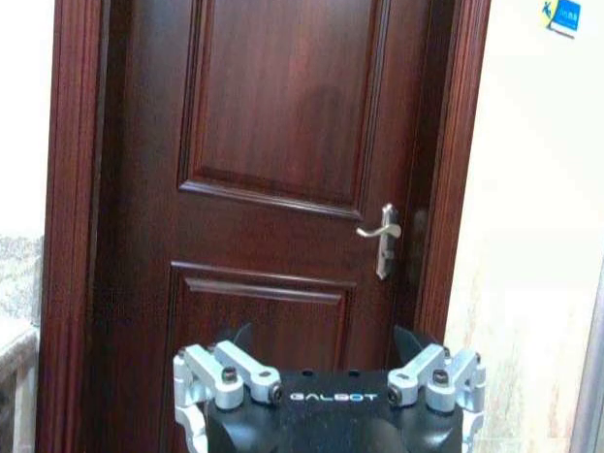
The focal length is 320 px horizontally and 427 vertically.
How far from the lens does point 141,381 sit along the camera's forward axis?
2.346 feet

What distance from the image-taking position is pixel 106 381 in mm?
679

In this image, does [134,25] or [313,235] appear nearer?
[134,25]

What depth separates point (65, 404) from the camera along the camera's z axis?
1.920 feet

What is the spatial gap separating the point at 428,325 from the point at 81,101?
0.776m

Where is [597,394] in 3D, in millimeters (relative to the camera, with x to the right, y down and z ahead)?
(811, 345, 843)

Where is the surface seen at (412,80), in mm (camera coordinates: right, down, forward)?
(282, -280, 796)

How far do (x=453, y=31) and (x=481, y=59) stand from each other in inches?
3.14

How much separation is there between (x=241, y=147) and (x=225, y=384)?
60.1cm

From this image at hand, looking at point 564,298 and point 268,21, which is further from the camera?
point 564,298

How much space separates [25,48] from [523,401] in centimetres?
127.4

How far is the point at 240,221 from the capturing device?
0.731 meters

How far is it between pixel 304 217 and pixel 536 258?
0.613m

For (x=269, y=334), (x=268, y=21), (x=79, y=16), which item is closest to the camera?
(x=79, y=16)

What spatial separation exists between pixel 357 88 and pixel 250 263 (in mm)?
409

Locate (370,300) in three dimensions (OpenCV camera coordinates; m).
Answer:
(0.183, 0.147, 0.833)

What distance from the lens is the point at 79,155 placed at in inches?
21.54

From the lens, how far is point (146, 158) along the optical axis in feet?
2.197

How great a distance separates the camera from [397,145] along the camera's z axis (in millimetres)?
800

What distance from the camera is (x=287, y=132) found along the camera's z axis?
73.7 centimetres

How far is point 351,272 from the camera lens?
0.816 meters

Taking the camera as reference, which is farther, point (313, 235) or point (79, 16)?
point (313, 235)

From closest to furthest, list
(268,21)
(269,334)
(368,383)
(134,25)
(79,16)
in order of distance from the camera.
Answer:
1. (368,383)
2. (79,16)
3. (134,25)
4. (268,21)
5. (269,334)
